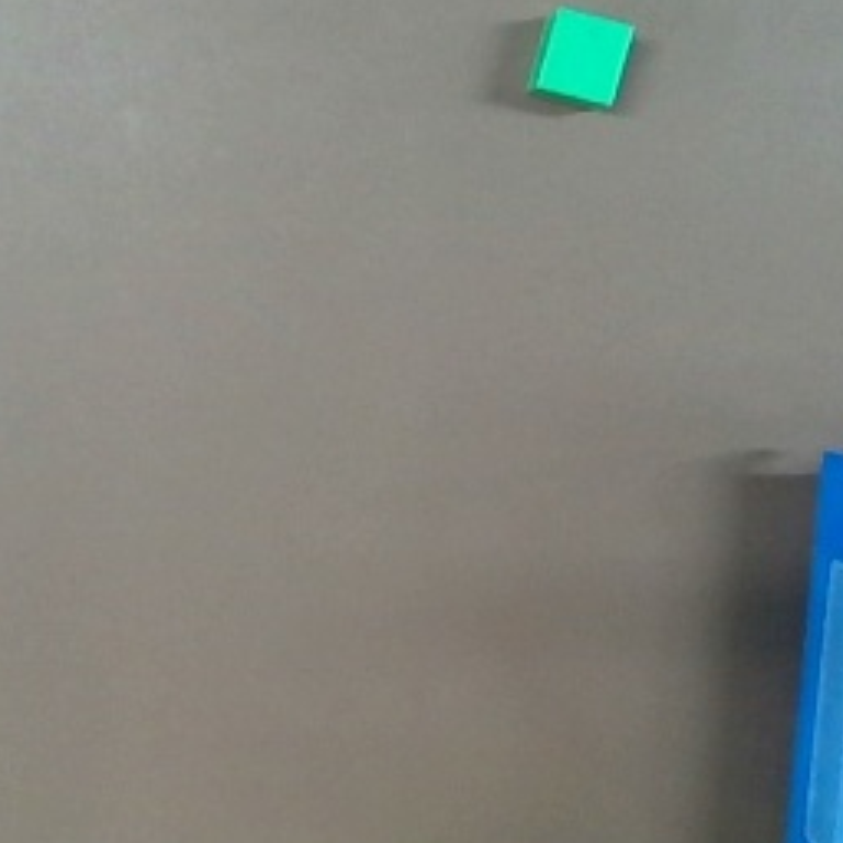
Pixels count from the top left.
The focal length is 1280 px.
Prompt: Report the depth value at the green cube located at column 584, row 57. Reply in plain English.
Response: I'd say 56.4 cm.

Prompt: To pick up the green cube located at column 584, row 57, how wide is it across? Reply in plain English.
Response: Approximately 3.8 cm.

